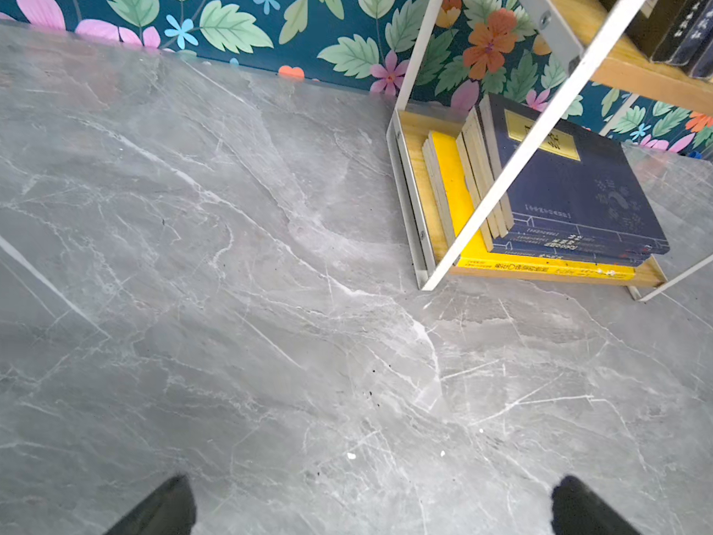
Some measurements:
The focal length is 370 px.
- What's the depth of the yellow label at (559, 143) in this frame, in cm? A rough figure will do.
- 36 centimetres
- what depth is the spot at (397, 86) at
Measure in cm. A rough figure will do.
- 51 centimetres
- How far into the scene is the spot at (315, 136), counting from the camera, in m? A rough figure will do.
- 0.42 metres
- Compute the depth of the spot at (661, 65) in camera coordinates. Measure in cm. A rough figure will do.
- 20 centimetres
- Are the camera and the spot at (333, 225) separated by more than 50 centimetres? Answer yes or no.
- no
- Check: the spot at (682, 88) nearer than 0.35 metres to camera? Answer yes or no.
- yes
